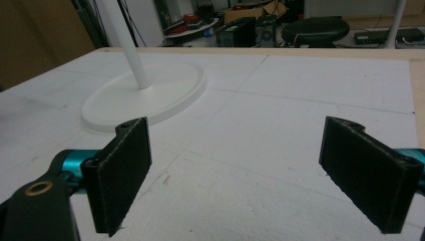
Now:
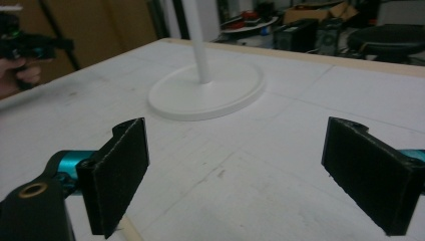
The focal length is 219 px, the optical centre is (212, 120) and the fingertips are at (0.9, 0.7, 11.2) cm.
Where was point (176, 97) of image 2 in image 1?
[114, 108]
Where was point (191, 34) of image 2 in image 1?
[120, 38]
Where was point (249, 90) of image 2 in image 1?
[189, 89]
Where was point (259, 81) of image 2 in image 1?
[199, 79]
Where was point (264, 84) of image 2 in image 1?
[204, 81]
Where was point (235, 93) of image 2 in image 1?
[175, 94]
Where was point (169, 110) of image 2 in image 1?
[106, 122]
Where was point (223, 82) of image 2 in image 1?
[162, 85]
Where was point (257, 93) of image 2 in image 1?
[198, 91]
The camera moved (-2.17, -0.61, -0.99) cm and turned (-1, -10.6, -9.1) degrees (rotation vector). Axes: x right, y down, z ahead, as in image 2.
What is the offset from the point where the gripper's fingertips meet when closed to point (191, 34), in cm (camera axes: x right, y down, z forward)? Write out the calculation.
Same point in image 1: (120, 38)
Lens distortion: small, but the parallax is too slight for a reliable depth
Depth by eye: about 33.4 cm
Right of the camera = (x - centre x) * depth / focal length = (191 - 212) * 33.4 / 219 = -3.2 cm
Down from the camera = (y - centre y) * depth / focal length = (34 - 120) * 33.4 / 219 = -13.1 cm
Offset = (right, down, depth) - fingertips = (-3.2, -13.1, 33.4) - (0.9, 0.7, 11.2) = (-4.1, -13.8, 22.2) cm
Between the fingers? no
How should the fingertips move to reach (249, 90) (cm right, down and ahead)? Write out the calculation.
Same point in image 1: (189, 89)
Lens distortion: small
Without the rotation = (189, 89) rotated by (1, 10.6, 9.1) degrees = (235, 85)
Disparity in x = 235 - 249 = -14 px
Pixels from centre = 235 - 212 = 23 px
Depth = (focal length * move right - pixels from centre * move ahead) / disparity = (219 * (-2.17) - 23 * (-0.99)) / (-14) = (-475.23 - (-22.77)) / (-14) = -452.46 / (-14) = 32.3 cm
Right of the camera = (x - centre x) * depth / focal length = (249 - 212) * 32.3 / 219 = 5.5 cm
Down from the camera = (y - centre y) * depth / focal length = (90 - 120) * 32.3 / 219 = -4.4 cm
Offset = (right, down, depth) - fingertips = (5.5, -4.4, 32.3) - (0.9, 0.7, 11.2) = (4.6, -5.1, 21.1) cm
Between the fingers? no
